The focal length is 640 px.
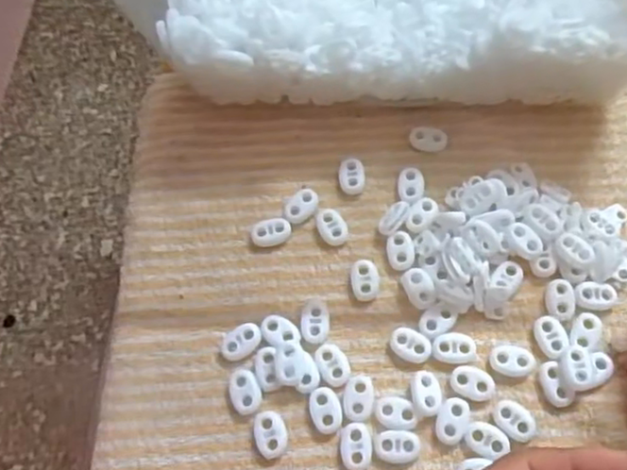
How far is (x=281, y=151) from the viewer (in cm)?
39.3

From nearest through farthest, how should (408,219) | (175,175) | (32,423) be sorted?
(408,219)
(175,175)
(32,423)

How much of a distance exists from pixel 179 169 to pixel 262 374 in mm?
135

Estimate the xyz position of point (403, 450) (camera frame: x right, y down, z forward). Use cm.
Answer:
(4.5, 10.5, 31.6)

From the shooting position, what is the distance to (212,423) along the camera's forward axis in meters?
0.339

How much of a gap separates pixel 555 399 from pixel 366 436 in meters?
0.095

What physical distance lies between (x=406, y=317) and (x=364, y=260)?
0.039 metres

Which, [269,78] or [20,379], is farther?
[20,379]

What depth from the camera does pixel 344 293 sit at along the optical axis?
35.3 cm

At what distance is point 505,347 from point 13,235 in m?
0.841

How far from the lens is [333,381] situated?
0.333m

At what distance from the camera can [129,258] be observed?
37.9cm

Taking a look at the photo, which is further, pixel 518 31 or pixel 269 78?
pixel 269 78

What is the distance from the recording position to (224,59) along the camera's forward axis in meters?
0.344

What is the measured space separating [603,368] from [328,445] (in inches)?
5.64

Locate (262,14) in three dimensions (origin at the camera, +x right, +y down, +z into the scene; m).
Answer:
(-0.027, -0.119, 0.346)

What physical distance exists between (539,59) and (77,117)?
2.910ft

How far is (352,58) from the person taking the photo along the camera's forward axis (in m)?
0.342

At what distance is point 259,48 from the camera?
344mm

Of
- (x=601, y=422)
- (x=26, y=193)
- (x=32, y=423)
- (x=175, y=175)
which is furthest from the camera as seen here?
(x=26, y=193)

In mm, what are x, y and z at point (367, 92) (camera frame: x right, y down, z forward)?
(32, -82, 361)

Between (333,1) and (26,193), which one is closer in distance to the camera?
(333,1)

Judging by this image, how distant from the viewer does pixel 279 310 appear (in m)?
0.352
